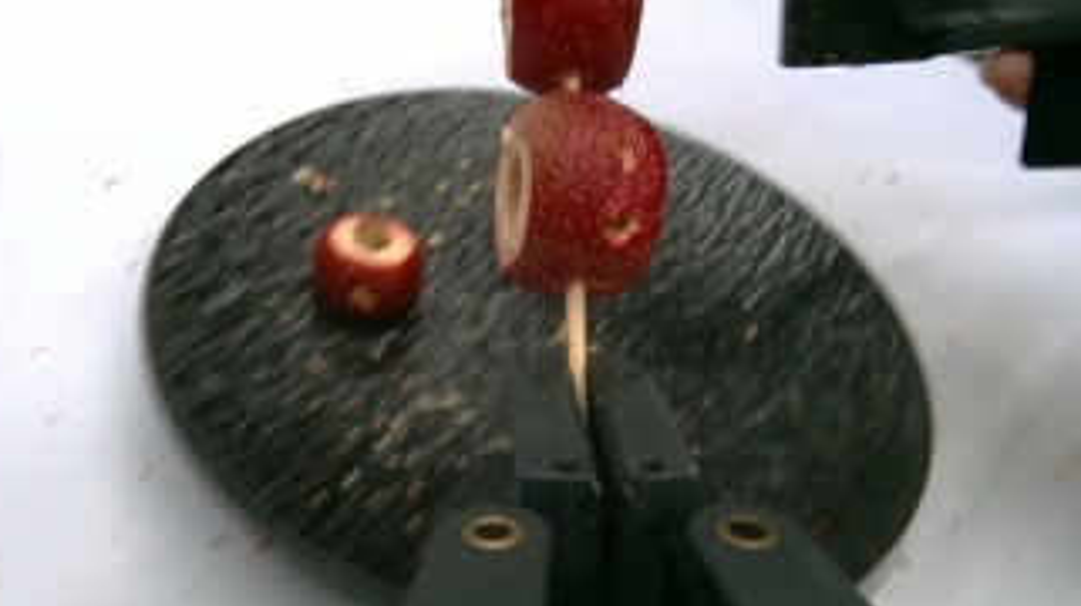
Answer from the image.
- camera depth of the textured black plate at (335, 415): 16.9 centimeters
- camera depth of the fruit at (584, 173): 8.5 centimeters
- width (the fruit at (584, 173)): 2.2 centimeters
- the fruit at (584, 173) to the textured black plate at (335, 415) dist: 10.2 centimeters
